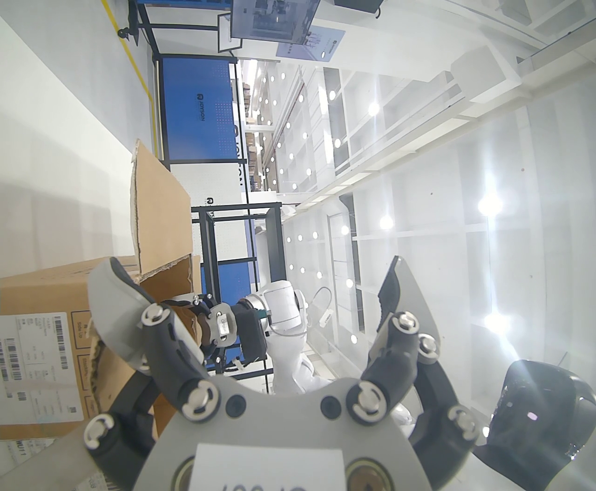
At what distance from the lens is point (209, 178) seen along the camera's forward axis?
3112 millimetres

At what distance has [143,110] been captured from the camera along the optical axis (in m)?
2.443

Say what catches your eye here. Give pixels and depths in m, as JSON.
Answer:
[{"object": "box", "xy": [52, 297], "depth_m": 0.163}]

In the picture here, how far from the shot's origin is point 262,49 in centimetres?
292.8

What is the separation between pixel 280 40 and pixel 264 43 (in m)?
0.548

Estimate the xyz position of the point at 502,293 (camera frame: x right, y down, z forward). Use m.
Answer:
(2.132, 0.424, 2.057)

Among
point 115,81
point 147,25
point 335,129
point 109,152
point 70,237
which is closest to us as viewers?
point 70,237

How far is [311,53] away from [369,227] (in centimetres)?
294.6

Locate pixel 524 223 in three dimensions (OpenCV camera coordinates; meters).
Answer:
(2.149, -0.234, 1.853)

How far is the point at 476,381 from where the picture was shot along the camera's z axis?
2307mm

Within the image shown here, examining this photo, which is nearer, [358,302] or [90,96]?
[90,96]

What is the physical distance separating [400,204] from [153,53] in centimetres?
412.6

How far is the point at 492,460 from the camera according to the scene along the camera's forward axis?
38.4cm

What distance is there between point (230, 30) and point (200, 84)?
106.2 cm

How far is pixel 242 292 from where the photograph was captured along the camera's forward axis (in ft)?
10.723

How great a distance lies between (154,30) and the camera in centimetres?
252.5

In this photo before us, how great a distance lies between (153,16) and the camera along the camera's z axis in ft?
7.390

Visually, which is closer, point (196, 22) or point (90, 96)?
point (90, 96)
